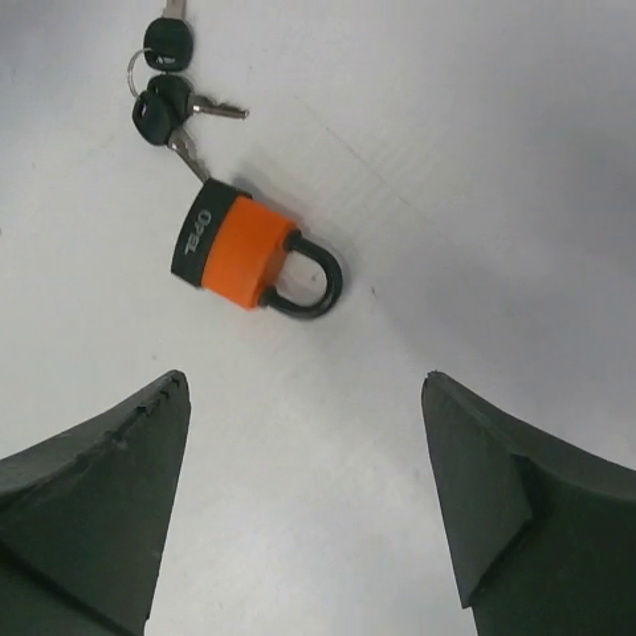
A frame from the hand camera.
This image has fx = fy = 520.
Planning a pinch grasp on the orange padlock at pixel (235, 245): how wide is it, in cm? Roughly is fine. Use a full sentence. The real width of the orange padlock at pixel (235, 245) is roughly 4 centimetres.
